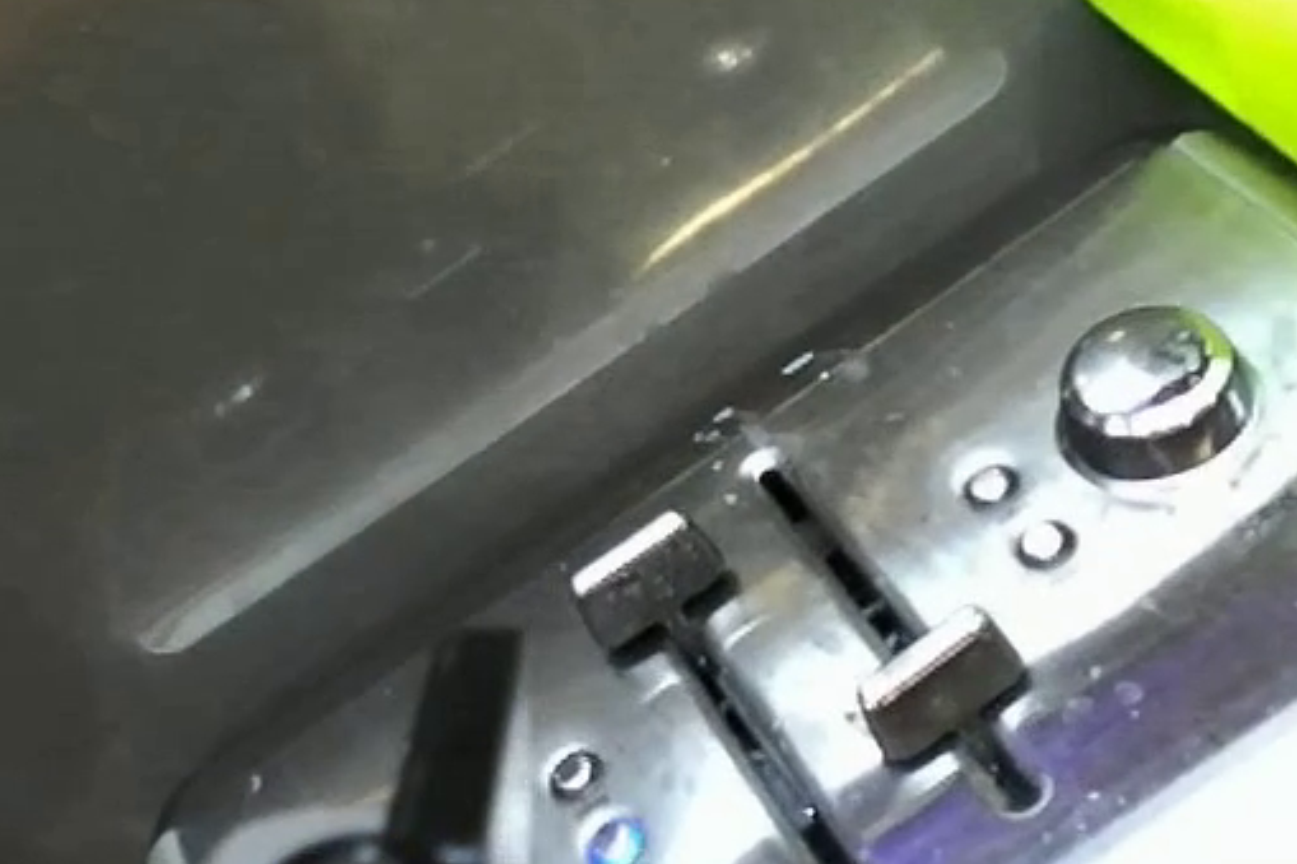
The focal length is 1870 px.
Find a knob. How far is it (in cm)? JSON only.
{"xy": [1150, 391], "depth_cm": 35.1}
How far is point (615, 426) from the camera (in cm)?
42.9
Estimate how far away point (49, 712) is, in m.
0.429
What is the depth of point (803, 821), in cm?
33.8
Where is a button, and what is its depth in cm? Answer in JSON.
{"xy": [615, 844], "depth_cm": 35.1}
